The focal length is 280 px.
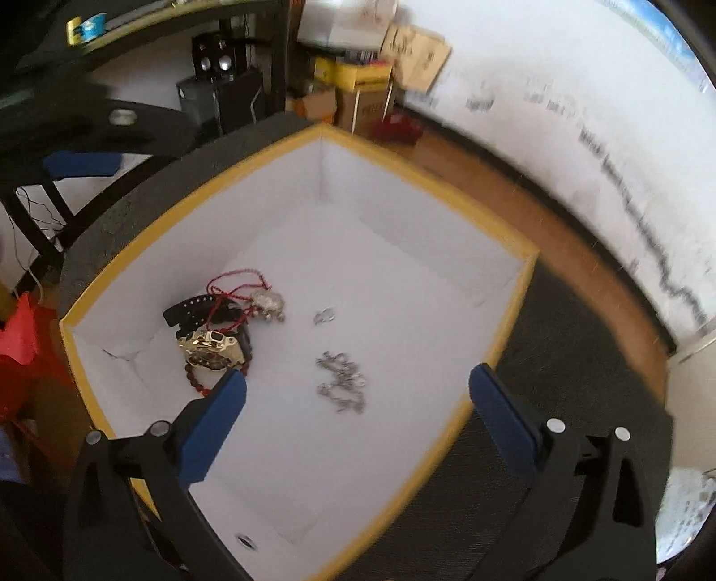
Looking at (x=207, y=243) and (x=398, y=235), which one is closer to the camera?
(x=207, y=243)

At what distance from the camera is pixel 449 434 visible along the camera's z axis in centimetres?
12.8

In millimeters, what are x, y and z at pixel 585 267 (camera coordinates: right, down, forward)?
(1165, -121, 1044)

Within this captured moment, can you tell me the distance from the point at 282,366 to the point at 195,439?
172 millimetres

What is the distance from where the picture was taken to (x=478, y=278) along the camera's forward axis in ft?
0.822

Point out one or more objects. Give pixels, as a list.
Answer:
- silver chain (341, 380)

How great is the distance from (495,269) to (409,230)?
95 millimetres

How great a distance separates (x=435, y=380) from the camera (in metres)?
0.243

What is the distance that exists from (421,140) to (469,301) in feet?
4.448

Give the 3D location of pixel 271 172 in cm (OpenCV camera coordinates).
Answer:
(-8.3, -11.3, 23.7)

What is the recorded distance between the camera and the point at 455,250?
250mm

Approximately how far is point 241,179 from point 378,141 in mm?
1246

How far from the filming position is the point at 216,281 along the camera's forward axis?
10.31 inches

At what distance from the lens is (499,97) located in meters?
0.988

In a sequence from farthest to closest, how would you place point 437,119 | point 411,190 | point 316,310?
point 437,119 > point 316,310 > point 411,190

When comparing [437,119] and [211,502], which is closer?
[211,502]

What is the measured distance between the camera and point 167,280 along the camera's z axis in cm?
20.3

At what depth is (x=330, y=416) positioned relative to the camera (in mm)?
217
